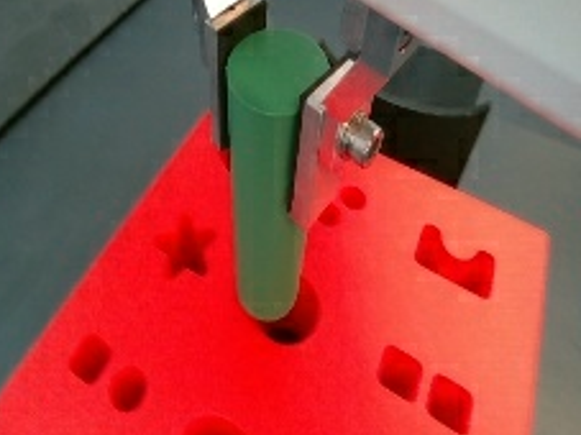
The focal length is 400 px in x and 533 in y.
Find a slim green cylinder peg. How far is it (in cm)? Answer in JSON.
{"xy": [267, 75], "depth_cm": 12.4}
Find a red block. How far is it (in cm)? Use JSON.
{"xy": [387, 420], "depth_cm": 18.6}
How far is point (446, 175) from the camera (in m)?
0.294
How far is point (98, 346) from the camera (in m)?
0.215
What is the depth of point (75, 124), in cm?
36.3
